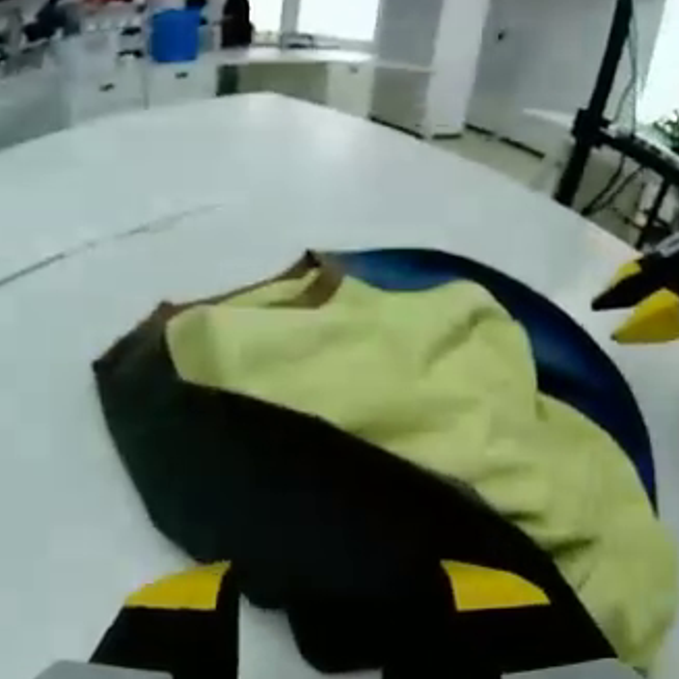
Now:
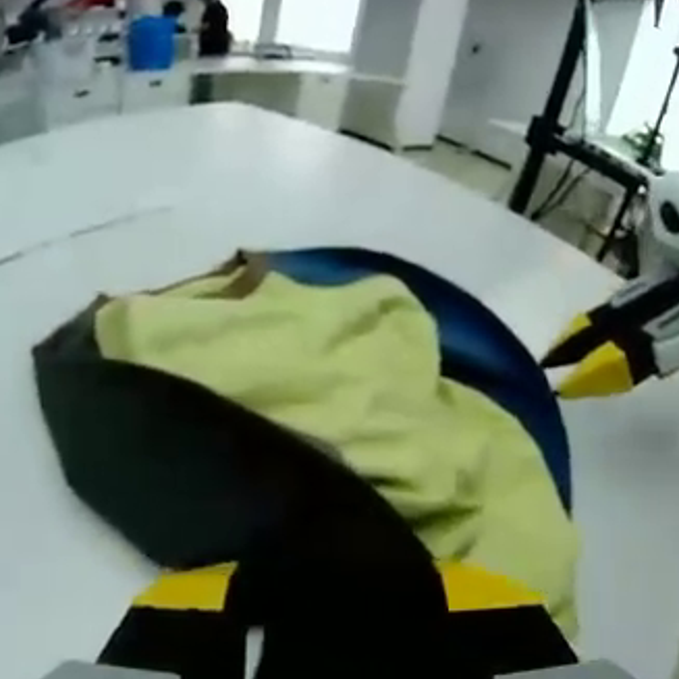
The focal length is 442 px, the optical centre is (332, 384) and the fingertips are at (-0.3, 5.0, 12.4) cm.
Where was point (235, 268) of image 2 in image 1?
[306, 272]
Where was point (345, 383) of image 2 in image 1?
[449, 404]
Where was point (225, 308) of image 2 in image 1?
[305, 319]
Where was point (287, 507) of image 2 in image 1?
[402, 537]
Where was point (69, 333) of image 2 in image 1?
[131, 344]
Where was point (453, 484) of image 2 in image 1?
[575, 512]
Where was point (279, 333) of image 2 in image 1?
[369, 347]
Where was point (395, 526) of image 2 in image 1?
[529, 557]
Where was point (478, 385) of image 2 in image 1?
[570, 399]
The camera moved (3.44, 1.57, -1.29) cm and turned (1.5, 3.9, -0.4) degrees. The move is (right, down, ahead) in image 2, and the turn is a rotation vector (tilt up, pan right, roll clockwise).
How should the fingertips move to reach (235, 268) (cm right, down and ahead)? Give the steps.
Match in image 1: (306, 272)
Lens distortion: too large to triangulate
Depth by eye ≈ 33.4 cm
Right of the camera ≈ -7.6 cm
Down from the camera ≈ -9.1 cm
Offset = (right, down, depth) − fingertips = (-7.6, -9.1, 33.4) − (-0.3, 5.0, 12.4) = (-7.3, -14.1, 21.0) cm
Between the fingers? no
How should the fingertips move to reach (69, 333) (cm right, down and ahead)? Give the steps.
Match in image 1: (131, 344)
Lens distortion: too large to triangulate
Depth by eye ≈ 24.3 cm
Right of the camera ≈ -16.7 cm
Down from the camera ≈ -3.2 cm
Offset = (right, down, depth) − fingertips = (-16.7, -3.2, 24.3) − (-0.3, 5.0, 12.4) = (-16.4, -8.2, 11.9) cm
Between the fingers? no
